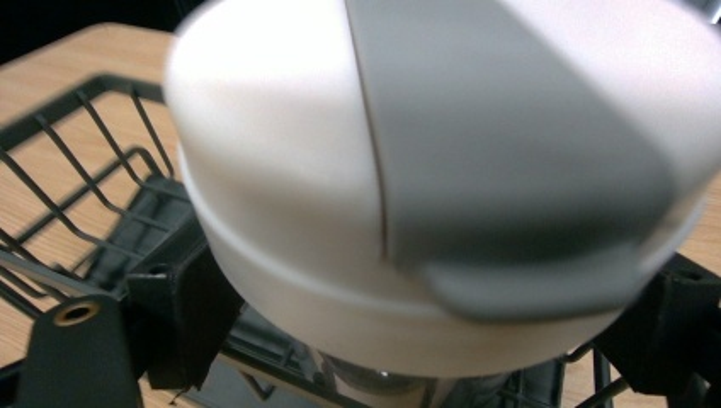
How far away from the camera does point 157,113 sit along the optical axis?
0.349m

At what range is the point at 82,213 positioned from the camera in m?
0.259

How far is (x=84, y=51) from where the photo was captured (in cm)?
45.3

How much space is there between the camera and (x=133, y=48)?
45.5 centimetres

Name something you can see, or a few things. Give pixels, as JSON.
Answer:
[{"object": "container", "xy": [442, 170]}]

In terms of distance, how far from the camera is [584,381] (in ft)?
0.571

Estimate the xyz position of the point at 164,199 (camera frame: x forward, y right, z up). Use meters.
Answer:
(0.236, -0.126, 0.002)

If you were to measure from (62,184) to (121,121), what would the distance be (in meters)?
0.083

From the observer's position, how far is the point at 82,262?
0.226 meters

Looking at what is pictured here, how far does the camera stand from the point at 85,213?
259 millimetres

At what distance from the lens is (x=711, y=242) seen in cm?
22.9

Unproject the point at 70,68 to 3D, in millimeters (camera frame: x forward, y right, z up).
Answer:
(423, -333, 155)
